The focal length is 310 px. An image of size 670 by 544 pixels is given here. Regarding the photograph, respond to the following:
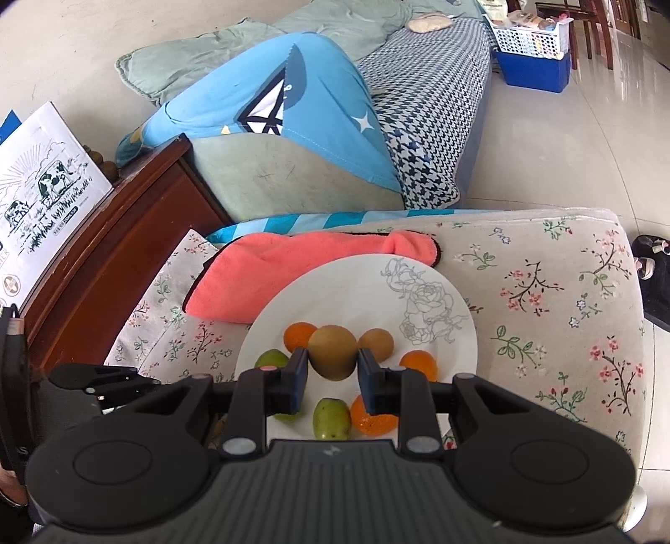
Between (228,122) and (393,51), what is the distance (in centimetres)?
89.0

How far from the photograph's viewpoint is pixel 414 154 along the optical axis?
0.406m

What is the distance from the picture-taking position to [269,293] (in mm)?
321

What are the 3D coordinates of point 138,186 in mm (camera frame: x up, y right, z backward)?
(139, -280, -379)

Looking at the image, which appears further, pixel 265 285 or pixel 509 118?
pixel 509 118

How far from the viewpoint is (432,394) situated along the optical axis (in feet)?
0.285

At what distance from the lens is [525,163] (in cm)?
80.3

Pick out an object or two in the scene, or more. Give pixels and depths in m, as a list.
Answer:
- brown fruit (332, 352): 0.137 m
- plate (356, 285): 0.292 m

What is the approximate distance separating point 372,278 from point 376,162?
0.149 meters

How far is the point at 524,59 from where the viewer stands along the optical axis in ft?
3.260

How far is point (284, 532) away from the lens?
3.5cm

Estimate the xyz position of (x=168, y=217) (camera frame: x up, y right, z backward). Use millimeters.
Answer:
(102, -260, -444)

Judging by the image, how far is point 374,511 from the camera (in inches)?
1.56

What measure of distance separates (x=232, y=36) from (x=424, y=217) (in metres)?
0.934

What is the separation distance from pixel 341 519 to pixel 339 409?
0.549 feet

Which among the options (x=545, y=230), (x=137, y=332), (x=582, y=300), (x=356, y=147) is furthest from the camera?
(x=137, y=332)

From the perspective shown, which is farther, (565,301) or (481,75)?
(481,75)

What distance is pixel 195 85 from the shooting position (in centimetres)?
35.2
